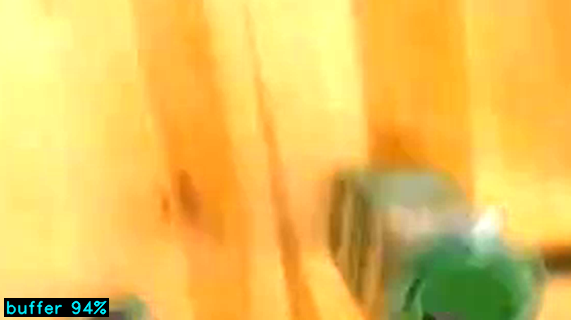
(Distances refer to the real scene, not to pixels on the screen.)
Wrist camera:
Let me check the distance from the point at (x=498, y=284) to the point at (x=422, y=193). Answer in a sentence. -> The point at (x=498, y=284) and the point at (x=422, y=193) sit about 0.062 metres from each other.
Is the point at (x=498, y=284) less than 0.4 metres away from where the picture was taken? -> Yes.
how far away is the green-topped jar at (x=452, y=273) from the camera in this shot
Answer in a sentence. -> The estimated depth of the green-topped jar at (x=452, y=273) from the camera is 0.186 metres.
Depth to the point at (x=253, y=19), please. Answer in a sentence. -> Relative to the camera, the point at (x=253, y=19) sits at a depth of 0.272 metres.
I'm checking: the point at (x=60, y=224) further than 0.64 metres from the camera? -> No.
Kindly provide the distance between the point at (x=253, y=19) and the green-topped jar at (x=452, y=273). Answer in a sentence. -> The distance from the point at (x=253, y=19) to the green-topped jar at (x=452, y=273) is 0.136 metres.
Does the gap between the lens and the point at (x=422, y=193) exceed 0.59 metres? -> No.
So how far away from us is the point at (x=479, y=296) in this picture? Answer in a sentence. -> In this image, the depth of the point at (x=479, y=296) is roughly 0.187 metres.
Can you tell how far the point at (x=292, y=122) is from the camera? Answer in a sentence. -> The image puts the point at (x=292, y=122) at a depth of 0.281 metres.
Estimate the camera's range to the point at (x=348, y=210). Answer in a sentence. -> The z-distance from the camera to the point at (x=348, y=210) is 0.264 metres.
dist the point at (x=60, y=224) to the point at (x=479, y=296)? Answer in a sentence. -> Measured point to point, the point at (x=60, y=224) and the point at (x=479, y=296) are 0.176 metres apart.
